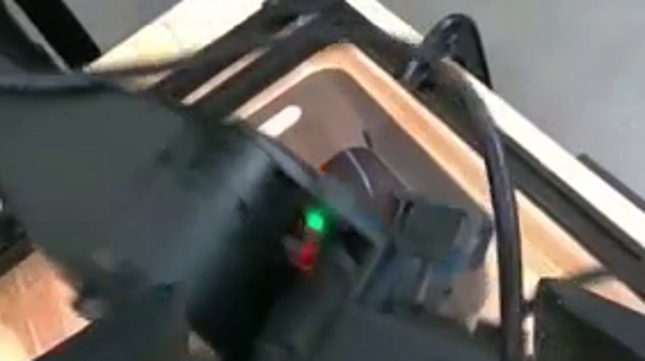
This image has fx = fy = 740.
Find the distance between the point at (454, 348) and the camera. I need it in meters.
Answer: Close to 0.225 m.
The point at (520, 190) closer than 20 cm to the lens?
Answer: no
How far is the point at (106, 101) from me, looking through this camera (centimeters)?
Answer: About 23.9 cm from the camera.
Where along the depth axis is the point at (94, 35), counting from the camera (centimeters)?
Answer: Depth: 223.0 cm.
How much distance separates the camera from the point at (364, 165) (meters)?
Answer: Somewhere near 0.574 m.
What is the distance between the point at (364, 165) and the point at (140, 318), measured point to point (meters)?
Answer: Close to 0.487 m.
